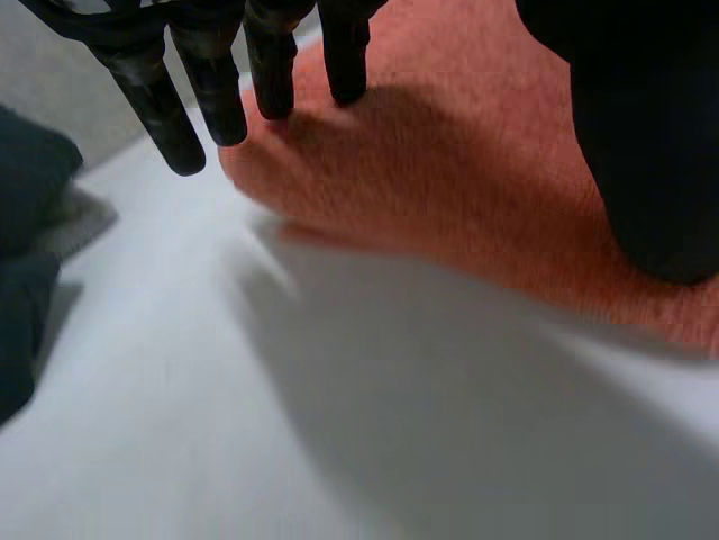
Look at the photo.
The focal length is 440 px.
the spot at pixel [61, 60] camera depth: 52.5cm.
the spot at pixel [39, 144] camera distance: 31.3cm.
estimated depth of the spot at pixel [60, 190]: 31.9cm.
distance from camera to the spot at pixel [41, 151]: 31.0cm.
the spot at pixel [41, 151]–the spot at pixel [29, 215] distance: 5.0cm.
